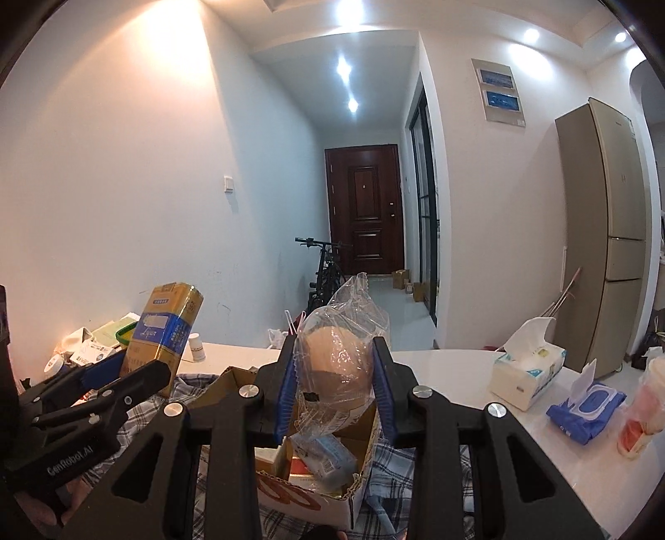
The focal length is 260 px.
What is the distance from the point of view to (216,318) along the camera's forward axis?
120.9 cm

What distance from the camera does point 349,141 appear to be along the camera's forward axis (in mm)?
3750

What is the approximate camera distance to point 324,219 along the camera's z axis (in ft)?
12.478

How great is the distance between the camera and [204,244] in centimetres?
112.7

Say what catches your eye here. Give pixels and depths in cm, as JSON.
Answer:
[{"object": "tan puff", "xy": [339, 361], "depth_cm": 10.7}]

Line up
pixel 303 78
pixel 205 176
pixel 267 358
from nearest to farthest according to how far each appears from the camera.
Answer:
pixel 267 358, pixel 205 176, pixel 303 78

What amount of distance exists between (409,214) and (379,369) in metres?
3.695

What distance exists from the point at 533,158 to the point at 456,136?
22.41 inches

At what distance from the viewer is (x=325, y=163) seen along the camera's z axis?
390.4cm

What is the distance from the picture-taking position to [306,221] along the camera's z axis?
9.377ft

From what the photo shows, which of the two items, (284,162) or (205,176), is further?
(284,162)

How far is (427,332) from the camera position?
2143 millimetres

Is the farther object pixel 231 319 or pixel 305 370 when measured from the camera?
pixel 231 319

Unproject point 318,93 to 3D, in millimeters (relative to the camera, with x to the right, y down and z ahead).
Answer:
(-142, -2036, 2289)

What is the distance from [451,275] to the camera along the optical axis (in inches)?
56.57

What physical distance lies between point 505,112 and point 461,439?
1.867 meters

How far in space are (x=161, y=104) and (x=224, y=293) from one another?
1.018 metres

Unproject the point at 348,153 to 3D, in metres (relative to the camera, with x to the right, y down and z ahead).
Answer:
(0.272, -2.019, 3.830)
